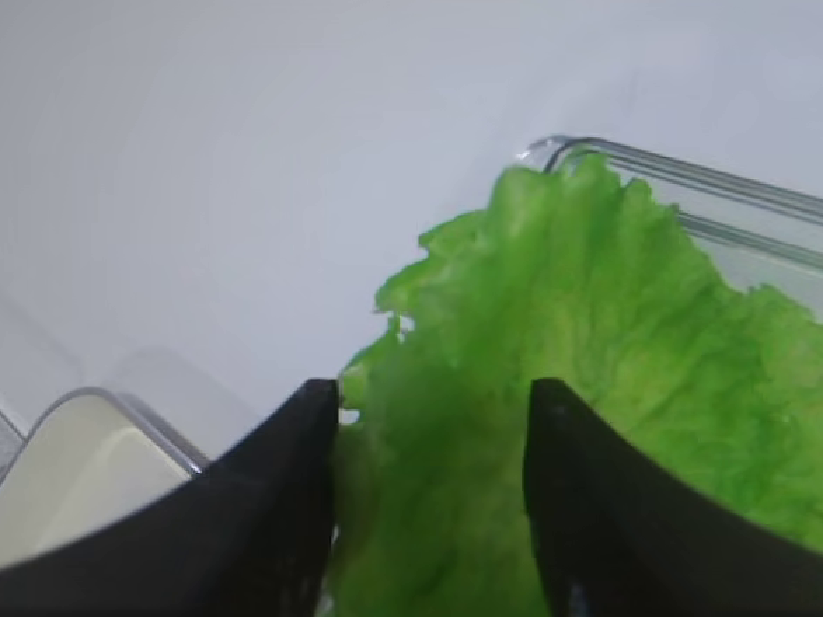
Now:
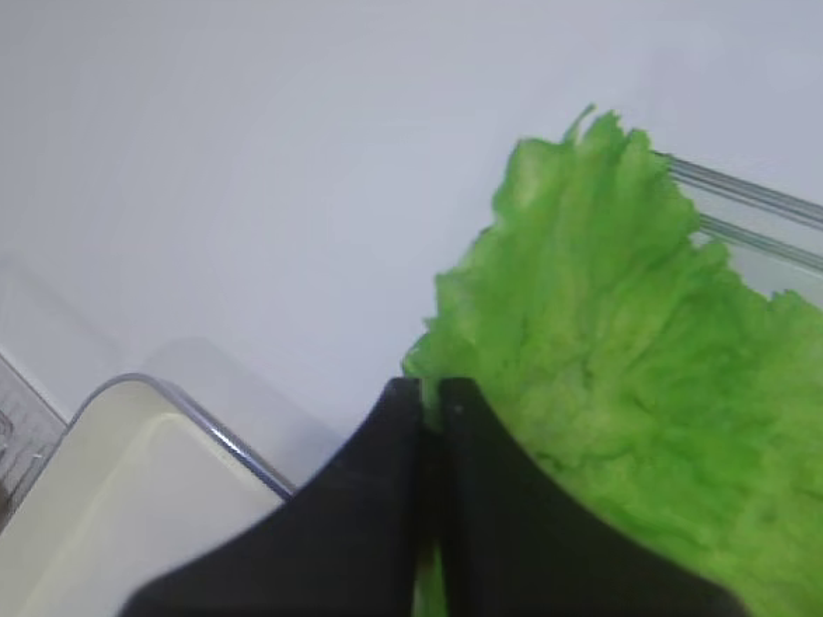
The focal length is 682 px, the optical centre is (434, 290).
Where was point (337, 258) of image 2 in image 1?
[300, 261]
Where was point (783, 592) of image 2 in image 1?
hidden
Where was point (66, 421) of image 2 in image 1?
[24, 438]
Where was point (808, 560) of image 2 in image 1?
hidden
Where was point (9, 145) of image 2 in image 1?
out of view
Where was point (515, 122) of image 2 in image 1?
[482, 114]
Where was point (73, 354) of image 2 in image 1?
[33, 367]
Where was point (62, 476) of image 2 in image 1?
[17, 496]
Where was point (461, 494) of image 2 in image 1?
on the gripper
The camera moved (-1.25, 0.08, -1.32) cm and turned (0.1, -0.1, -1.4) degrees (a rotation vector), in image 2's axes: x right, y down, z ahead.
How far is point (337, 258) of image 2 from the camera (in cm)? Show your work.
Same point in image 1: (300, 261)
Lens distortion: small
With the camera's turn undone = (300, 261) rotated by (-0.1, 0.1, 1.4) degrees = (302, 259)
Parallax in x = 302 - 337 = -35 px
Pixels from centre = 302 - 434 = -132 px
Depth = (focal length * move right - pixels from centre * move ahead) / parallax = (682 * (-1.25) - (-132) * (-1.32)) / (-35) = (-852.5 - 174.24) / (-35) = -1026.74 / (-35) = 29.3 cm
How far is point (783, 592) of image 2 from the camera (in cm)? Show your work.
Same point in image 1: hidden, so can't triangulate
Depth by eye ~ 16.0 cm
